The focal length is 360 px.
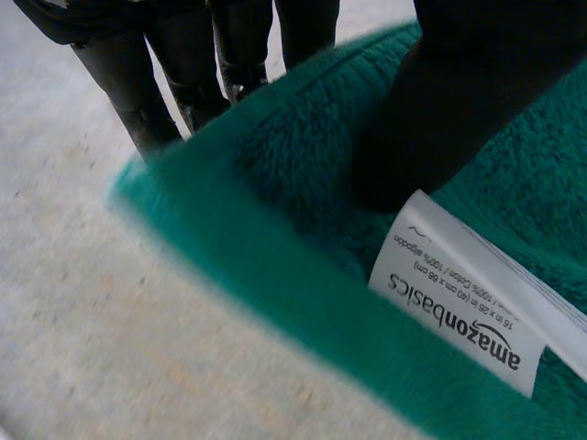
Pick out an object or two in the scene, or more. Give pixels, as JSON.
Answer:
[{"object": "label", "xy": [459, 311]}]

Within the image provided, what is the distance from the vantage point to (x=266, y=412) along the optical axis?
0.545 meters

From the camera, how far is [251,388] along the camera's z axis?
21.98 inches

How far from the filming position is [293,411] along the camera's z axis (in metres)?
0.542

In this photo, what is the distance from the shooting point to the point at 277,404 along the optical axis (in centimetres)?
54.7

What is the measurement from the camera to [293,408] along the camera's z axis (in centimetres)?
54.3

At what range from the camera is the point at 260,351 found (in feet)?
1.890

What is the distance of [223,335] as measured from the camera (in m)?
0.589

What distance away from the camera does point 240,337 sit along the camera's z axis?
58.6 centimetres

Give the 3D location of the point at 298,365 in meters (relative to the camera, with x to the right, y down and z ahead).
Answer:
(0.007, 0.224, 0.564)
